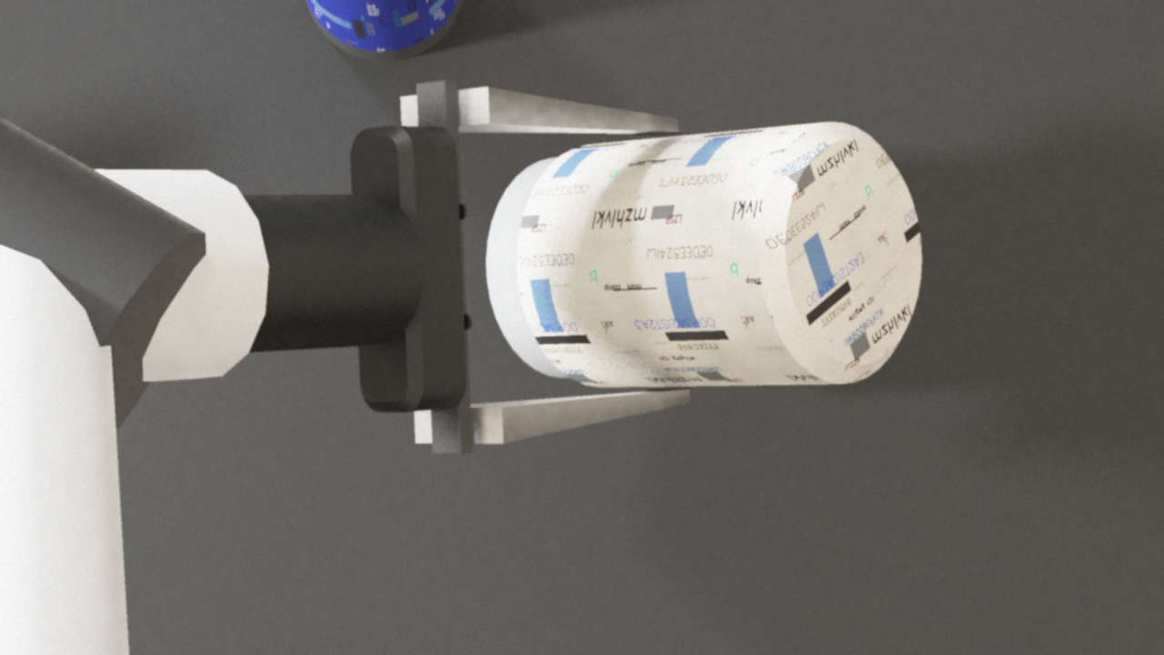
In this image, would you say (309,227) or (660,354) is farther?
(660,354)

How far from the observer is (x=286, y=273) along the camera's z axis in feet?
2.57

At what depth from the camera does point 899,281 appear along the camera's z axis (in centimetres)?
92.6

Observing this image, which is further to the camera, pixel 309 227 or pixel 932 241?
pixel 932 241

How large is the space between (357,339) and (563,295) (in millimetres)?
134

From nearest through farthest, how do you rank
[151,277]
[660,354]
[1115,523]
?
1. [151,277]
2. [660,354]
3. [1115,523]

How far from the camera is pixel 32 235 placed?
70.3 cm

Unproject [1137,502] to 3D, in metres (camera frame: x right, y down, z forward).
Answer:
(0.213, 0.067, 1.063)

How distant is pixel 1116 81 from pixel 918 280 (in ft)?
0.66

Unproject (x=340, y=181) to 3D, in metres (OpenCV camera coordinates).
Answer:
(-0.094, -0.057, 1.082)

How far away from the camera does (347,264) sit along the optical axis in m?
0.80

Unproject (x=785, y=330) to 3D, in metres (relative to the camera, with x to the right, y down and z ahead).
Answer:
(0.065, 0.001, 0.887)

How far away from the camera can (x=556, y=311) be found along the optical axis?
94.5cm

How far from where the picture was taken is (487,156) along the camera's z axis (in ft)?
3.56

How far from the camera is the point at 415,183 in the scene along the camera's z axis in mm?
834

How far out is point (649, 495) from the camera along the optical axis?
106.2 cm

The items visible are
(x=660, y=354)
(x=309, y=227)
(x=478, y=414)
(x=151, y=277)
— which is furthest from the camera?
(x=660, y=354)

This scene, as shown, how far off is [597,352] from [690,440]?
131 mm

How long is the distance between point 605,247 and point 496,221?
5.8cm

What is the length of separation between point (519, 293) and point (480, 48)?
0.16 m

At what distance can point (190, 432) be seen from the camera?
41.90 inches

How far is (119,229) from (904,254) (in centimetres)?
31.5
